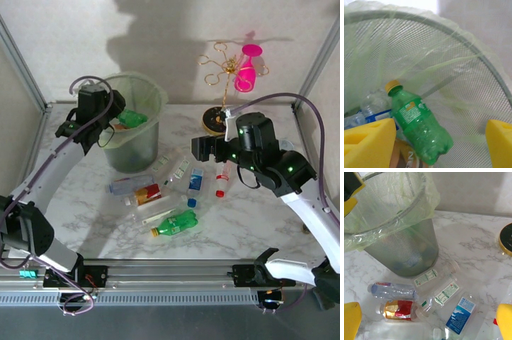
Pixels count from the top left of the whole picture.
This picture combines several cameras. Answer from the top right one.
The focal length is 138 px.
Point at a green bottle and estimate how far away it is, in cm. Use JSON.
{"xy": [419, 127], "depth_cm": 21.5}
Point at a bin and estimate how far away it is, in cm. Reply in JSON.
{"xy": [461, 70], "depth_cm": 22.4}
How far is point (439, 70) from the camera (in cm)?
23.5
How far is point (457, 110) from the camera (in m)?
0.267
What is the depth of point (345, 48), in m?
0.120
